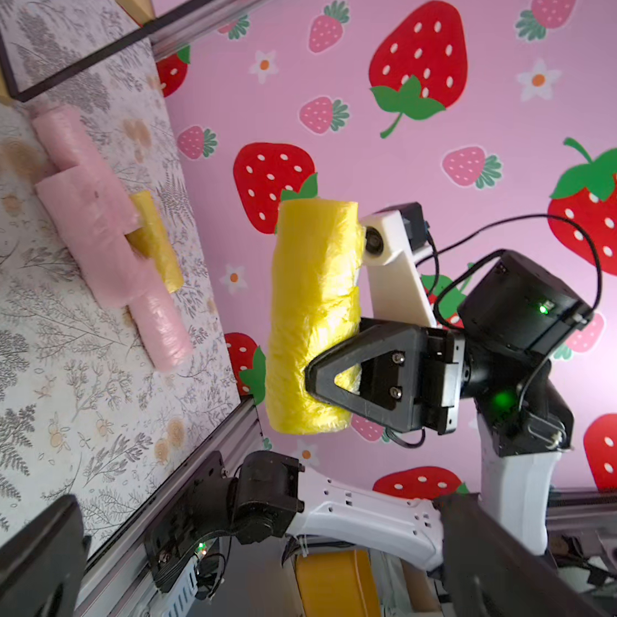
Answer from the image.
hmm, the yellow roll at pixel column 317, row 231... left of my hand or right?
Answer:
right
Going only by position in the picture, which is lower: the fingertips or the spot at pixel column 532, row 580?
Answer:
the spot at pixel column 532, row 580
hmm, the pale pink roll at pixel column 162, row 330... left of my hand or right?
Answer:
left
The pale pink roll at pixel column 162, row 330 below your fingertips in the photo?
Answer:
no
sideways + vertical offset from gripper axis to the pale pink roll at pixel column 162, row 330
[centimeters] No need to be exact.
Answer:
left by 13cm, down by 16cm
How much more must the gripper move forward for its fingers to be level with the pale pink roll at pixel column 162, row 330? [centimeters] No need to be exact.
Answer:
34cm
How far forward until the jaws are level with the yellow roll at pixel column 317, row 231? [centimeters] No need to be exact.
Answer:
14cm
